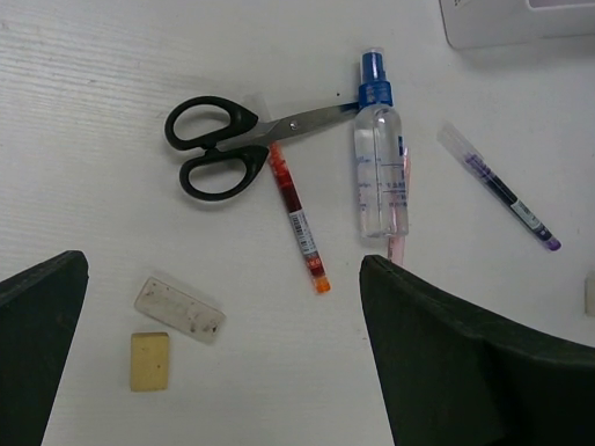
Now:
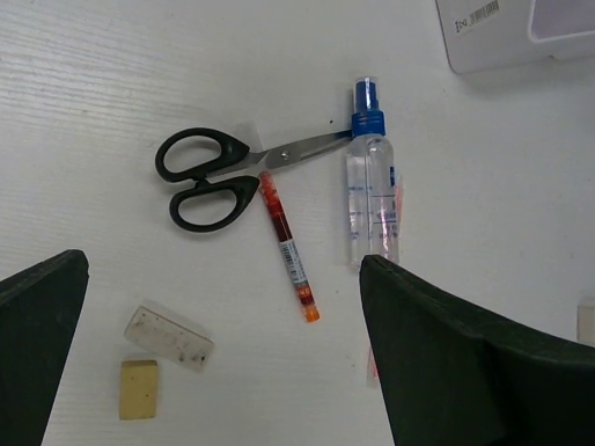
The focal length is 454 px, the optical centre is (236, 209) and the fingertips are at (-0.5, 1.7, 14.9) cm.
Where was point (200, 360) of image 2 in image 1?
[212, 331]
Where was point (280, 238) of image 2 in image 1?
[289, 209]
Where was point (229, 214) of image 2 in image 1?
[239, 184]
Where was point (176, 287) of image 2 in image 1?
[186, 258]
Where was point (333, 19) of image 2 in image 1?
out of view
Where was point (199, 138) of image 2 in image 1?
[208, 107]
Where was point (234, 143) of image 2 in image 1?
[243, 111]
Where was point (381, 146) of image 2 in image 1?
[389, 117]
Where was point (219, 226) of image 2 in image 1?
[229, 195]
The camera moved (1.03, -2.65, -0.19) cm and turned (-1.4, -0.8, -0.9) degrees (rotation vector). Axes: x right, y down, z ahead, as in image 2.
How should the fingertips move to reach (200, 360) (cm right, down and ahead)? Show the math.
In image 1: (212, 331)
Lens distortion: small
Corrected for the turn = (212, 331) rotated by (1.4, 0.8, 0.9) degrees = (217, 319)
Shift in y = 319 − 360 = -41 px
Pixels from centre = 319 − 209 = 110 px
Depth = (focal length × move down − pixels from centre × move ahead) / shift = (454 × (-2.65) − 110 × (-0.19)) / (-41) = (-1203.1 − (-20.9)) / (-41) = -1182.2 / (-41) = 28.8 cm
Right of the camera = (x − centre x) × depth / focal length = (200 − 236) × 28.8 / 454 = -2.3 cm
Down from the camera = (y − centre y) × depth / focal length = (360 − 209) × 28.8 / 454 = 9.6 cm
Offset = (right, down, depth) − fingertips = (-2.3, 9.6, 28.8) − (-0.5, 1.7, 14.9) = (-1.8, 7.9, 13.9) cm
Would closing now pinch that exact spot? no
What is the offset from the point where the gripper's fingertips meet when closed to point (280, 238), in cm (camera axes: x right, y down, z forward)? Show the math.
In image 1: (289, 209)
Lens distortion: small
Corrected for the turn = (289, 209) rotated by (1.4, 0.8, 0.9) degrees = (296, 199)
Shift in y = 199 − 238 = -39 px
Pixels from centre = 199 − 209 = -10 px
Depth = (focal length × move down − pixels from centre × move ahead) / shift = (454 × (-2.65) − (-10) × (-0.19)) / (-39) = (-1203.1 − 1.9) / (-39) = -1205 / (-39) = 30.9 cm
Right of the camera = (x − centre x) × depth / focal length = (280 − 236) × 30.9 / 454 = 3.0 cm
Down from the camera = (y − centre y) × depth / focal length = (238 − 209) × 30.9 / 454 = 2.0 cm
Offset = (right, down, depth) − fingertips = (3.0, 2.0, 30.9) − (-0.5, 1.7, 14.9) = (3.5, 0.3, 16.0) cm
Would closing now pinch that exact spot? no
